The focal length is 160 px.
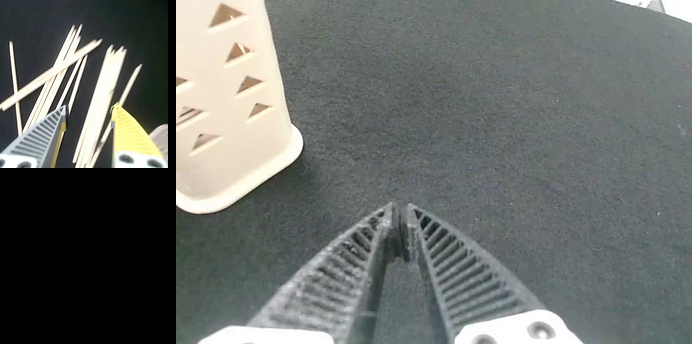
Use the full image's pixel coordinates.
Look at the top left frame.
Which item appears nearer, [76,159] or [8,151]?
[8,151]

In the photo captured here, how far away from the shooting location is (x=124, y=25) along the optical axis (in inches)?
10.64

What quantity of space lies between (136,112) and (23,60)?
0.196 metres

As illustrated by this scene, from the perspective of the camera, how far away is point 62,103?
24.6 centimetres

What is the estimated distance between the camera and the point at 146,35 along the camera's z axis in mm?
268

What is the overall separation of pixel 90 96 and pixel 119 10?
0.511 ft

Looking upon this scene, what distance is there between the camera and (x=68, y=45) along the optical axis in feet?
0.860

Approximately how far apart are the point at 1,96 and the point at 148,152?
0.232 meters

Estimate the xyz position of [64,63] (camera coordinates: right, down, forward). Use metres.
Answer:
(-0.032, -0.033, 0.256)

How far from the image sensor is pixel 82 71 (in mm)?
255

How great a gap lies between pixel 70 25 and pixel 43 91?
0.120 m

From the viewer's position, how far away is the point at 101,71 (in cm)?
25.6

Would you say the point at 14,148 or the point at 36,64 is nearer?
the point at 14,148

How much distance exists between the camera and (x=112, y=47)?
263mm

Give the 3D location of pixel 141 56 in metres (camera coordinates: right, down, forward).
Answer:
(0.092, -0.044, 0.262)

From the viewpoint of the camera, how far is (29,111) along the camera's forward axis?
24.3 centimetres

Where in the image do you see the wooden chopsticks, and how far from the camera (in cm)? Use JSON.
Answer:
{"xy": [71, 78], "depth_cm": 25.2}
